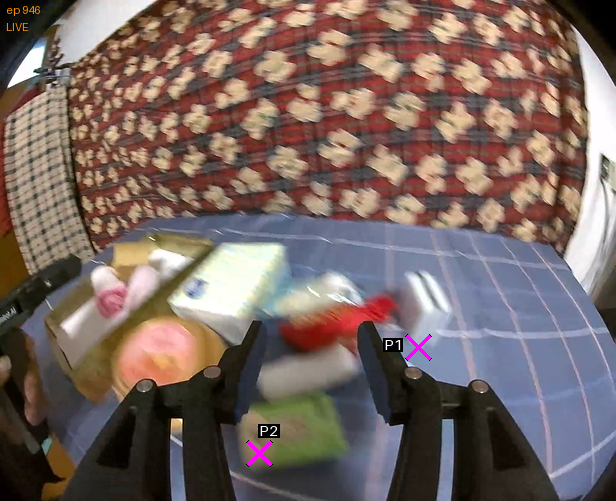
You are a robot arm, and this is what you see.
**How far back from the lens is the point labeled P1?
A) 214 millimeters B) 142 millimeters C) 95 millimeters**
A)

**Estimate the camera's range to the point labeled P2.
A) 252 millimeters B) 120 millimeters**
B)

